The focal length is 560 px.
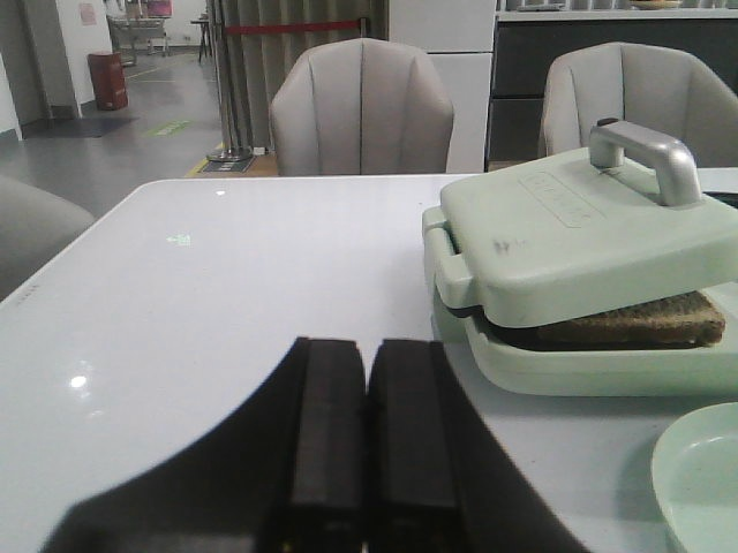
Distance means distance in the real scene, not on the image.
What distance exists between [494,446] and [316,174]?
1518 millimetres

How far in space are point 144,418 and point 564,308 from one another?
11.35 inches

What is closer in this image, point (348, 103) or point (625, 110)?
point (625, 110)

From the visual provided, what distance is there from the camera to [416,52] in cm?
154.6

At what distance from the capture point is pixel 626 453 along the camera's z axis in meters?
0.35

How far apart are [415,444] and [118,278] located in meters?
0.58

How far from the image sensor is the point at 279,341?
47.8cm

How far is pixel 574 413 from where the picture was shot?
1.275 feet

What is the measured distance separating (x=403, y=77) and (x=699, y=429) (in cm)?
133.7

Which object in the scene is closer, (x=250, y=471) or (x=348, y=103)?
(x=250, y=471)

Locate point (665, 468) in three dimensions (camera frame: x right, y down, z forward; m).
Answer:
(0.171, 0.126, 0.329)

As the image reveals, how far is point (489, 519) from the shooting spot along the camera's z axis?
0.07 m

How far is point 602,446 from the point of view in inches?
14.19

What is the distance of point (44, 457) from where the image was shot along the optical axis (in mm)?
359

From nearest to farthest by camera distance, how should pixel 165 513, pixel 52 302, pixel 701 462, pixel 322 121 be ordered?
1. pixel 165 513
2. pixel 701 462
3. pixel 52 302
4. pixel 322 121

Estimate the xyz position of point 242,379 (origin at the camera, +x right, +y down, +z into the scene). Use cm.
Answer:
(-9.7, 9.8, 43.0)

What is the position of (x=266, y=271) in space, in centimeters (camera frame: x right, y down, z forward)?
(-11.0, 2.2, 60.2)

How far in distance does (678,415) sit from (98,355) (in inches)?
17.17

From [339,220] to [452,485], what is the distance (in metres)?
0.67

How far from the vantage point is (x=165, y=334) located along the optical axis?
1.610ft

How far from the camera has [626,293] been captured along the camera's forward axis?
1.113 feet

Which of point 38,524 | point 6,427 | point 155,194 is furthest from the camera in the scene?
point 155,194

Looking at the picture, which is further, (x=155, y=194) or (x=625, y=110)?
(x=625, y=110)
